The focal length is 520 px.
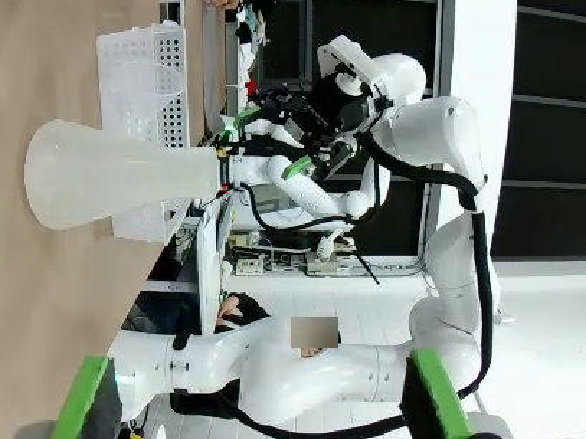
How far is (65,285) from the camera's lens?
0.51 meters

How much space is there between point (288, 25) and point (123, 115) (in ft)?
13.65

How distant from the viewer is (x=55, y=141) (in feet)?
1.38

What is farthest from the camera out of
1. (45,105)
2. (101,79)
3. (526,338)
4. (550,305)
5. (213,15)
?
(550,305)

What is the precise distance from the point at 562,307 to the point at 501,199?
120.3 cm

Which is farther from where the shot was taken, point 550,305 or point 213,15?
point 550,305

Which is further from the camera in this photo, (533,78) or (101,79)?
(533,78)

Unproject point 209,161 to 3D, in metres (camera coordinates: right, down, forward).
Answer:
(-0.072, -0.050, 0.443)

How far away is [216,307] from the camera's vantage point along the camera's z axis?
234.8cm

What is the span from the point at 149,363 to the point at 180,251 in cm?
176.6

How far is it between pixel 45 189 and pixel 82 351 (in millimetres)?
223

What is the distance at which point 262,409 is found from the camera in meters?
0.87

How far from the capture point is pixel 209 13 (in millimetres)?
2154

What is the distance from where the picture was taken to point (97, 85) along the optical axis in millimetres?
589

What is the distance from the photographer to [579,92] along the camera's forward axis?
4378 mm

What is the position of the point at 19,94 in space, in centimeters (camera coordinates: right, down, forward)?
(-23.5, -10.9, 39.8)

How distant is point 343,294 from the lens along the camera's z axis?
485.8 centimetres

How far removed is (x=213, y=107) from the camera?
7.768 feet

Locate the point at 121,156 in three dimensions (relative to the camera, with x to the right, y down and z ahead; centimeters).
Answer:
(-14.5, -5.4, 42.5)

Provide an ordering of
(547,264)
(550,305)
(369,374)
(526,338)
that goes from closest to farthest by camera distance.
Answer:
(369,374)
(526,338)
(550,305)
(547,264)

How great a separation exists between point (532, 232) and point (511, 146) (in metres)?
0.97

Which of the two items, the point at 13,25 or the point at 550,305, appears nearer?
the point at 13,25

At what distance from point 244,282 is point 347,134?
4.41 metres
